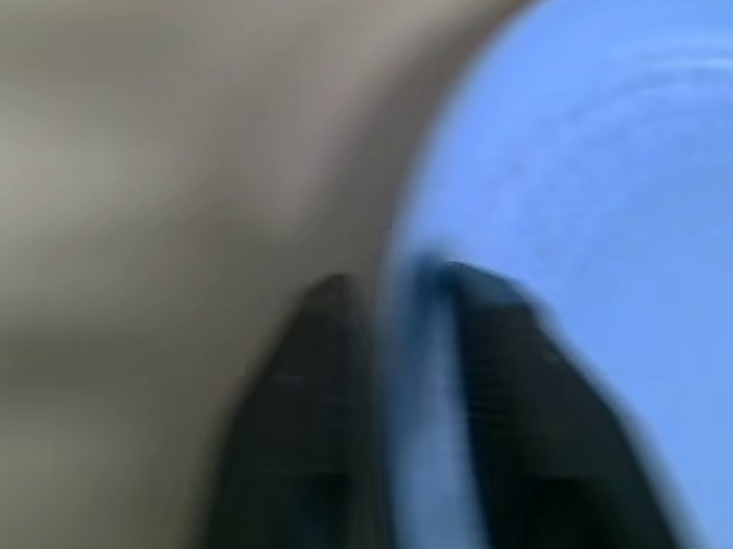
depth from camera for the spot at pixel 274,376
7.1 centimeters
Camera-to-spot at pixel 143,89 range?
10.7 centimeters
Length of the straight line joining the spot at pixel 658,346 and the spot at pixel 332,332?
7.9 centimeters
